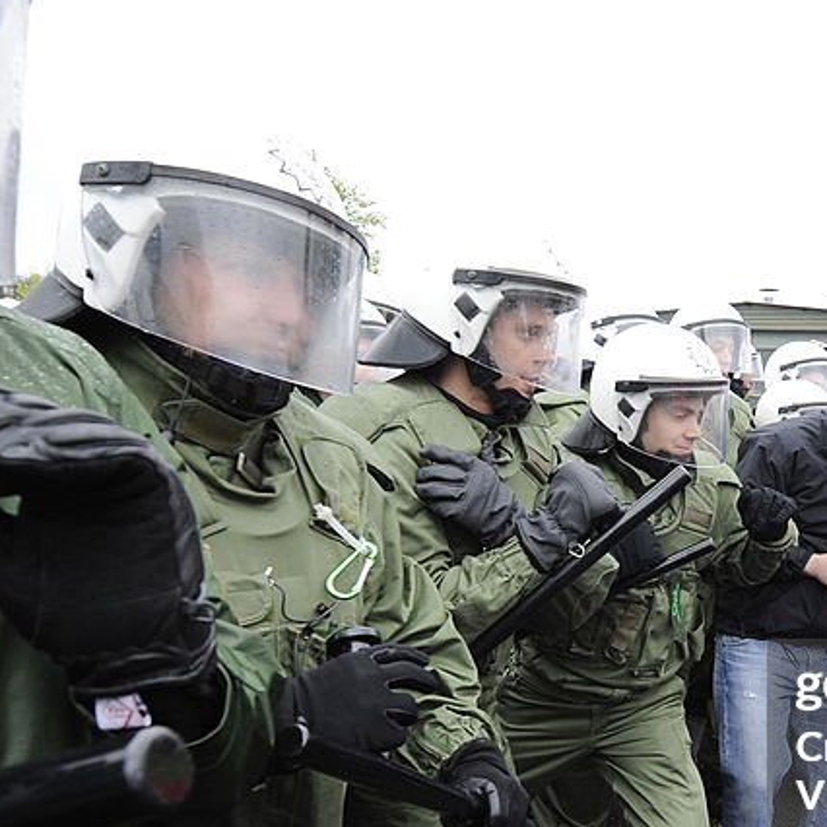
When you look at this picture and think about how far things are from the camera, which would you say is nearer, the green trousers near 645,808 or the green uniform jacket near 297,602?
the green uniform jacket
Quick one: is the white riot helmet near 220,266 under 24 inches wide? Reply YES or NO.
YES
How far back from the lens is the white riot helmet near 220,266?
roughly 122.2 centimetres
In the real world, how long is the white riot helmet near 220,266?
roughly 34.5 centimetres
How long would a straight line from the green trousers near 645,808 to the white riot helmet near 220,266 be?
roughly 111.3 centimetres
